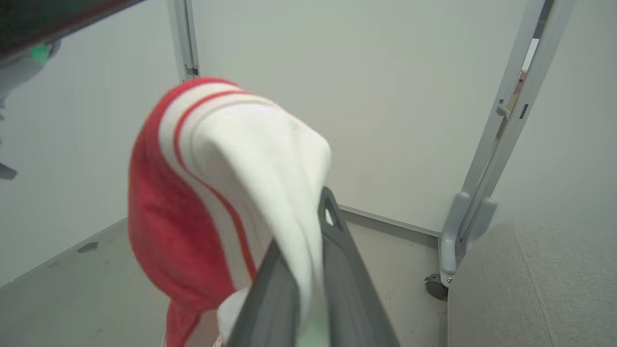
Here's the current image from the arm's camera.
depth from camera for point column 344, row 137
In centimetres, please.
Its depth is about 78.8 cm.
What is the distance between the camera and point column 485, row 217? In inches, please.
27.4 in.
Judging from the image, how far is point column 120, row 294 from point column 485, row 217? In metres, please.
I get 1.013 m.
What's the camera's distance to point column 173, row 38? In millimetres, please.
It's about 745 mm away.
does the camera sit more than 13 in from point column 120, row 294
yes
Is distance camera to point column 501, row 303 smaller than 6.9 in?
no
